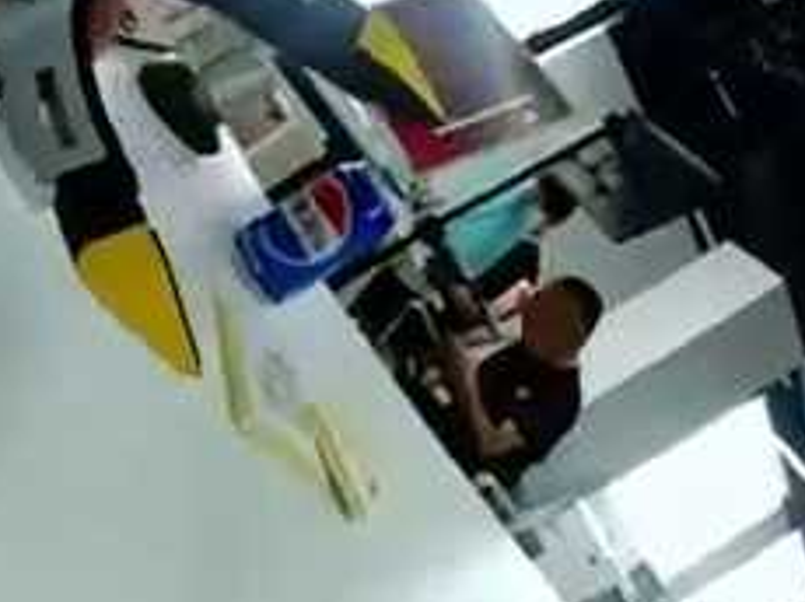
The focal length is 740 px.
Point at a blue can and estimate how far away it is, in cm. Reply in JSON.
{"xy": [337, 211], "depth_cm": 49.2}
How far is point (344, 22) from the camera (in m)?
0.242
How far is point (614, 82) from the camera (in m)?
4.476
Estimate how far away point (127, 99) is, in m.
0.441
